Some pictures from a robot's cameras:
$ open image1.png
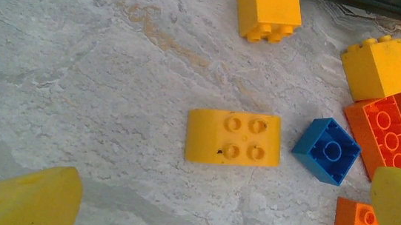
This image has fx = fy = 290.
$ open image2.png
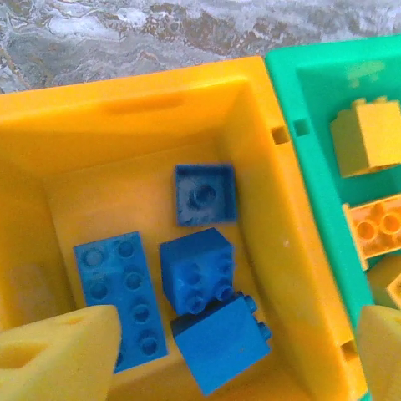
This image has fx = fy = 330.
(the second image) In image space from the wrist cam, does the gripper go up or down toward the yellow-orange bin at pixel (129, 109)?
up
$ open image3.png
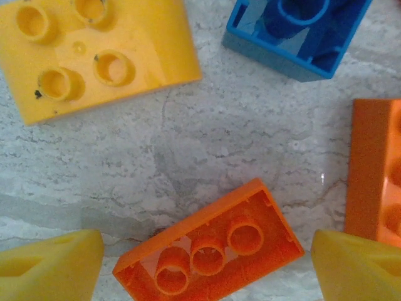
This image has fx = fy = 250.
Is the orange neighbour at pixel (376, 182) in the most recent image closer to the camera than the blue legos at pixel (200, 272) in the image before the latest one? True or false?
true
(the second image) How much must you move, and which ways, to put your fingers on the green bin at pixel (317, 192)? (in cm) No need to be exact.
right: 3cm, up: 2cm and forward: 5cm
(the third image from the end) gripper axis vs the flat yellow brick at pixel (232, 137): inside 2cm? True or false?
false
